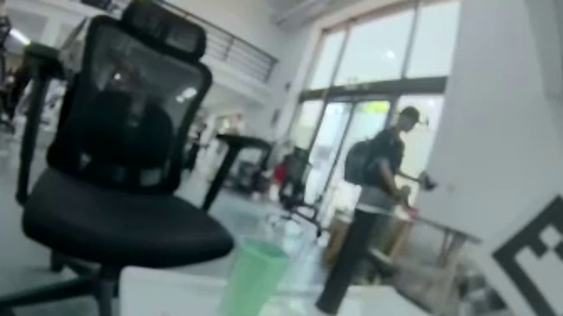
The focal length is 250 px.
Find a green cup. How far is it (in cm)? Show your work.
Pixel: (259, 264)
Opposite edges: (229, 275), (275, 288)
Apparent size = sqrt((275 - 229)^2 + (288 - 275)^2) = 48 px
Physical size: about 5.4 cm
Depth = focal length * physical size / apparent size = 250 * 5.4 / 48 = 28.1 cm
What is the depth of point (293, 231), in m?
3.65
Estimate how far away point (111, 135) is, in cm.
77.1
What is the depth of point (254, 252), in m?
0.26
